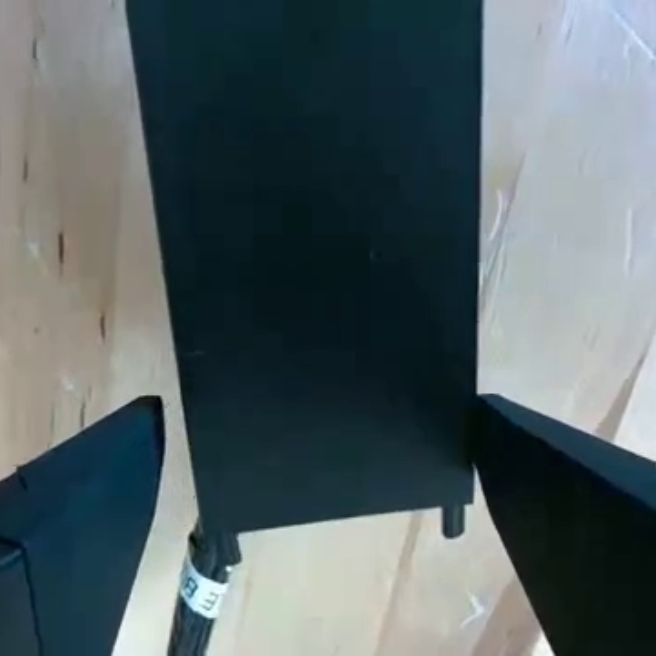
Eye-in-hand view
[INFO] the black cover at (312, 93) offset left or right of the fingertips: left by 6 millimeters
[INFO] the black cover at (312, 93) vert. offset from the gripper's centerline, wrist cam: up by 58 millimeters
